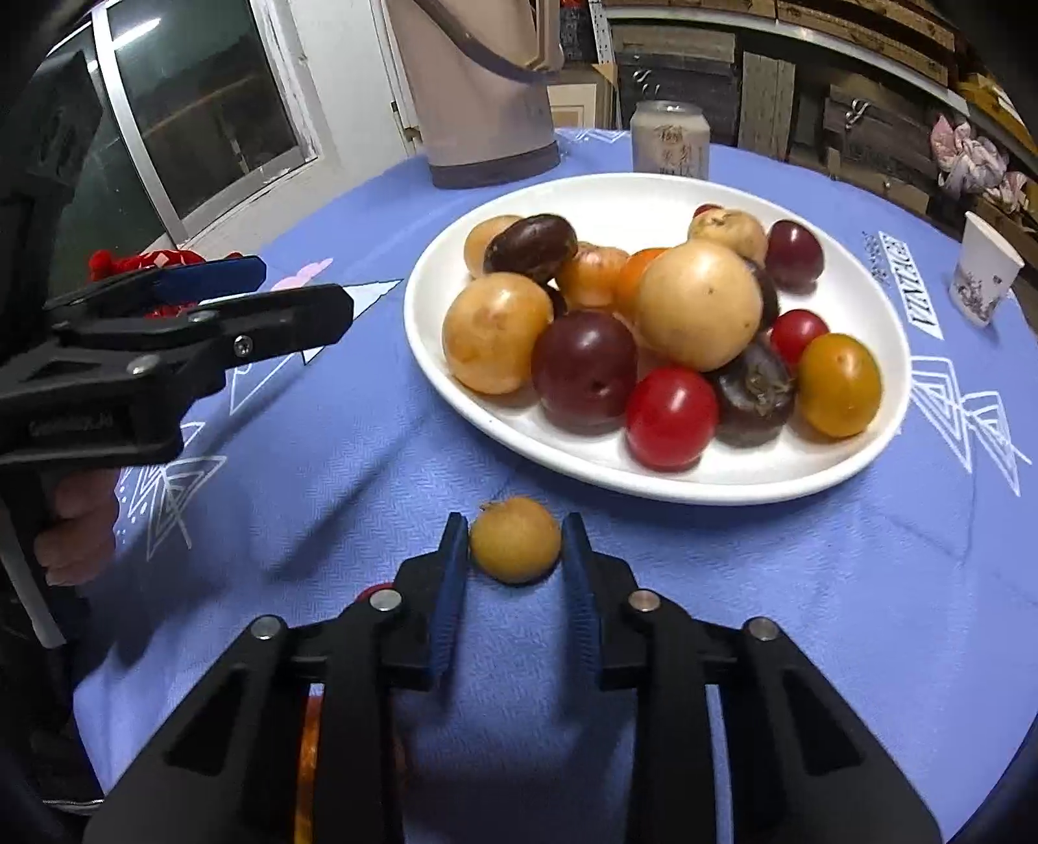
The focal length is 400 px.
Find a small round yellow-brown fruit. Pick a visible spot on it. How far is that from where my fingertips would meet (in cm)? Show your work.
Where the fingertips would meet: pixel (516, 537), depth ~ 12.9 cm
Small round yellow-brown fruit: pixel (514, 539), depth ~ 11.4 cm
Ahead = object depth - fingertip depth = 11.4 - 12.9 = -1.5 cm
Right of the fingertips ~ -0.1 cm
Down from the fingertips ~ -0.4 cm
Straight-line distance = sqrt(ahead**2 + right**2 + down**2) = sqrt((-1.5)**2 + (-0.1)**2 + (-0.4)**2) = 1.6 cm
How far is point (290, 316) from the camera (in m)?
0.089
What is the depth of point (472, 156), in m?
0.347
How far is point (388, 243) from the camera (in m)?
0.312
